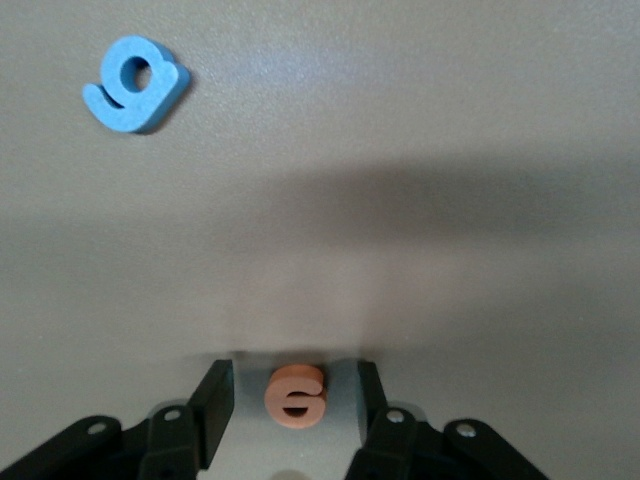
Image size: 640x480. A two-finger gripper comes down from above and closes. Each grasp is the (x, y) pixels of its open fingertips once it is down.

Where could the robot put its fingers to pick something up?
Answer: [[89, 39], [188, 136]]

